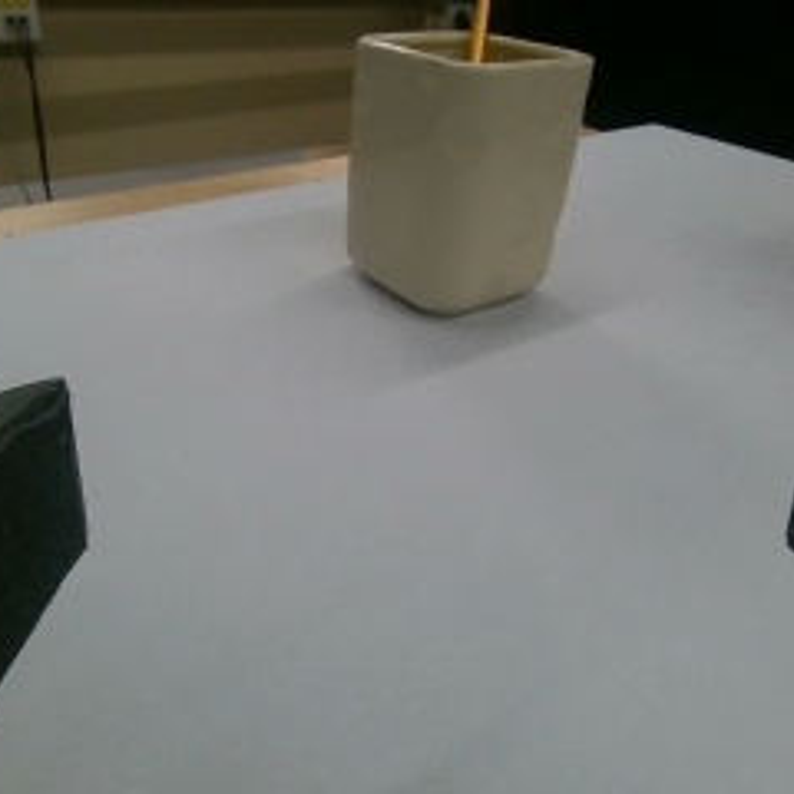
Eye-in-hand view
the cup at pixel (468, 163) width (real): 95 mm
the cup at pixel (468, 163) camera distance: 283 mm
